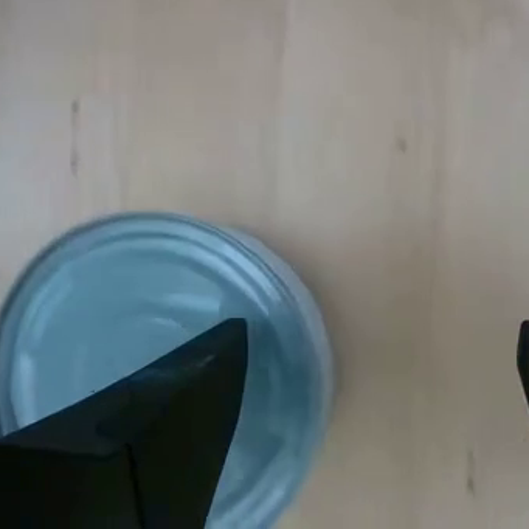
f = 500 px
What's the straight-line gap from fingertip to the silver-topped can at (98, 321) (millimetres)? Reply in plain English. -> About 60 mm straight-line.
